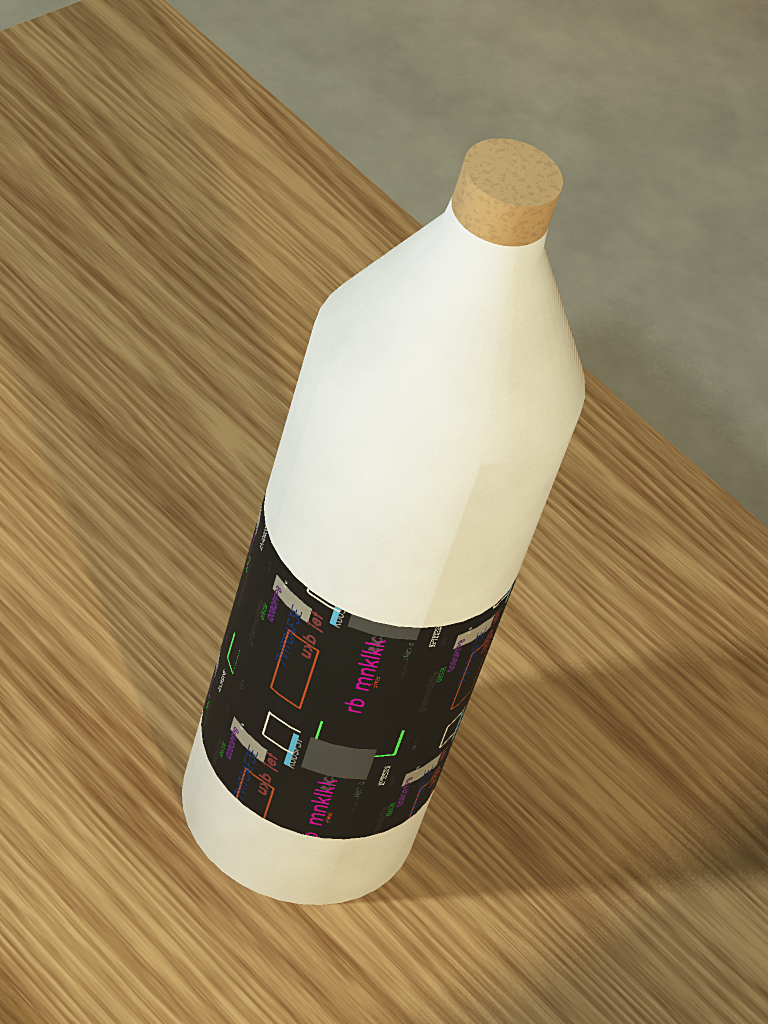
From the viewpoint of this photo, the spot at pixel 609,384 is 2.188m away.
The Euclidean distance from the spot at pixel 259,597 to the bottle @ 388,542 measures 0.072m.
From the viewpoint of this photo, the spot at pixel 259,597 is 0.973m away.
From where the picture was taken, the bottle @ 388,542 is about 0.917m away.
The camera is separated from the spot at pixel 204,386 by 1.222m.
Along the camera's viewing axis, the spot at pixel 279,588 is 0.959m out.
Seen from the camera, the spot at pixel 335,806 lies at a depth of 1.012m.
